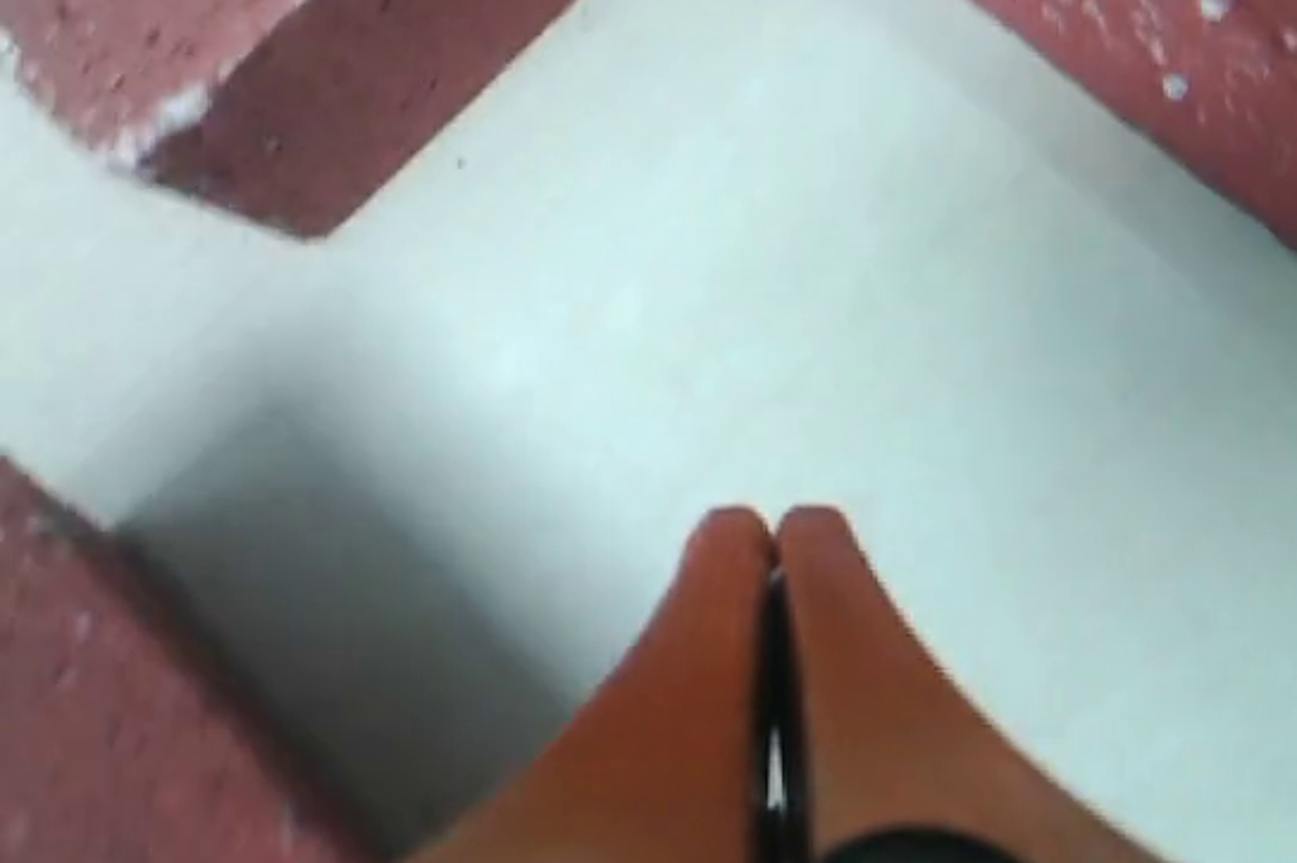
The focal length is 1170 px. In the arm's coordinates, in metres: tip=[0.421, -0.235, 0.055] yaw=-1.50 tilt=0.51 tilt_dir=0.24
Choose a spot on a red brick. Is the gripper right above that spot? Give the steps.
Red brick: pixel (146, 799)
Spot straight below the gripper: (806, 551)
Gap right in the image ≈ -0.076 m
Gap up in the image ≈ -0.026 m
Image right, in the arm's axes = (cos(yaw), sin(yaw)) = (cos(-1.50), sin(-1.50)) = (0.071, -0.997)
Image up, in the arm's axes = (-sin(yaw), cos(yaw)) = (0.997, 0.071)
Move = gap right × image right + gap up × image up = -0.076 × (0.071, -0.997) + (-0.026) × (0.997, 0.071) = (-0.031, 0.074) m
New position = tip + move = (0.421, -0.235) + (-0.031, 0.074) = (0.390, -0.161) m
Length of the move = √((-0.031)² + 0.074²) = 0.080 m
Lined up (within 0.02 m)? 0.080 ≥ 0.02, so no
